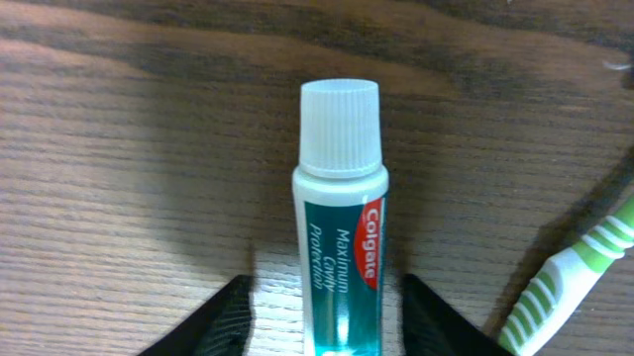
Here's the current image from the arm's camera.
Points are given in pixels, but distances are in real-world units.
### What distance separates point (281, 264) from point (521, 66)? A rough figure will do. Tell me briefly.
Approximately 8 centimeters.

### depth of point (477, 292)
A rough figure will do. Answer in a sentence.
It's 10 centimeters away.

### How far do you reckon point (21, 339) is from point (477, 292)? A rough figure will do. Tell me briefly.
15 centimeters or so.

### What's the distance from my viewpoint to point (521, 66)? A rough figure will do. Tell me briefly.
7 centimeters, roughly.

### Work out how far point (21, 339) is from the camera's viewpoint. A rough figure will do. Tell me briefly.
Around 11 centimeters.

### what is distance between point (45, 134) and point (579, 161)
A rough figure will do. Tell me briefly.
About 14 centimeters, straight-line.

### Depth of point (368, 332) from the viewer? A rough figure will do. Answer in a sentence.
It's roughly 8 centimeters from the lens.

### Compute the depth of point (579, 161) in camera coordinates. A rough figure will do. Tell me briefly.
8 centimeters from the camera.

